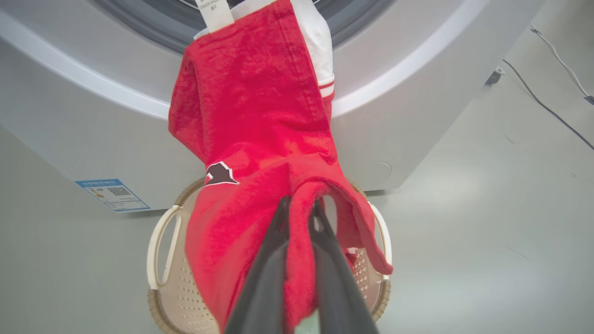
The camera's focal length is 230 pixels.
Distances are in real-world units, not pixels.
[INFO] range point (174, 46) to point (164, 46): 1.1 cm
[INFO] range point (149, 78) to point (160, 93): 1.8 cm
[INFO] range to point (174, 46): 21.8 cm
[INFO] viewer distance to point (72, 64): 21.0 cm
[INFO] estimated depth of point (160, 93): 25.1 cm
